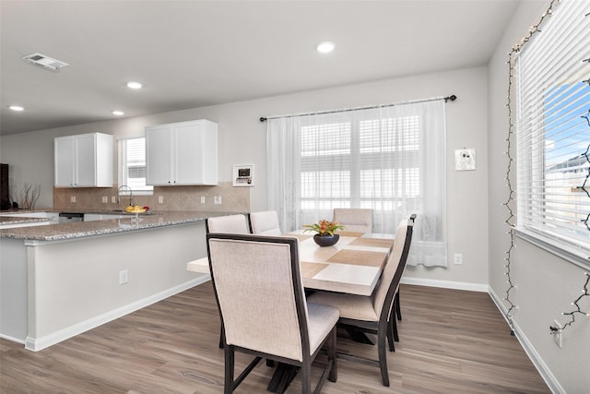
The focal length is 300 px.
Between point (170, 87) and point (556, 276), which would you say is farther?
point (170, 87)

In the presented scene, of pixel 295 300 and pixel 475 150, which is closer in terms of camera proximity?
pixel 295 300

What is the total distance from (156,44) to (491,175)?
11.2 feet

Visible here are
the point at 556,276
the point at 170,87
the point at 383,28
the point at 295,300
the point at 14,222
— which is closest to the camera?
the point at 295,300

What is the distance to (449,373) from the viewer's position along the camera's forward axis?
181cm

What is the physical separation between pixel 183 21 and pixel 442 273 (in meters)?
3.50

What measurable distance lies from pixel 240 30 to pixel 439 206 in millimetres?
2615

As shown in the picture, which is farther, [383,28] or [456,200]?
[456,200]

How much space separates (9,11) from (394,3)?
2.71 metres

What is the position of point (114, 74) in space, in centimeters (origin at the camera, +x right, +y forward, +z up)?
(-196, 330, 133)

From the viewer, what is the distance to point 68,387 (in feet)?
5.68

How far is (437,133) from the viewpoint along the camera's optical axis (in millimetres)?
3289

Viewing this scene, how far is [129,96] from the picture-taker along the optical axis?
159 inches

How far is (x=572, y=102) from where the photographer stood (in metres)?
1.46

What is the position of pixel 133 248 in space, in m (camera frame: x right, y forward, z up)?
(-1.54, 2.90, -0.49)

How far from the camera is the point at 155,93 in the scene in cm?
396

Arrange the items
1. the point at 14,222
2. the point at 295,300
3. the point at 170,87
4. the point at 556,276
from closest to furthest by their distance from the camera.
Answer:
the point at 295,300, the point at 556,276, the point at 14,222, the point at 170,87

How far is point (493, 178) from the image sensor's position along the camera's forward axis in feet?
9.75

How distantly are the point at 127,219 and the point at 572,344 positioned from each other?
3.63 metres

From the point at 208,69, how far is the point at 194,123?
1147 millimetres

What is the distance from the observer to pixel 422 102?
3354 millimetres

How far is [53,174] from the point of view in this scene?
576cm

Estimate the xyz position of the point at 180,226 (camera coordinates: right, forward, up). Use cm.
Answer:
(-131, 348, -34)
